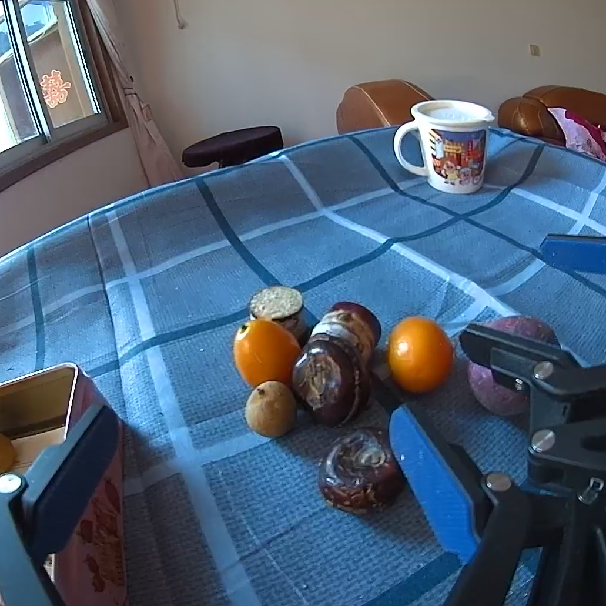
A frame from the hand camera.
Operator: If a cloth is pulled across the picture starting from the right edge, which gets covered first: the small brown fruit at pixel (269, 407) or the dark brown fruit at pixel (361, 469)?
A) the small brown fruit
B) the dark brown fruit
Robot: B
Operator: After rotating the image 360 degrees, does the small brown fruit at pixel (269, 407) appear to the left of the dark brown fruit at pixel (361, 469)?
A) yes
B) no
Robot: A
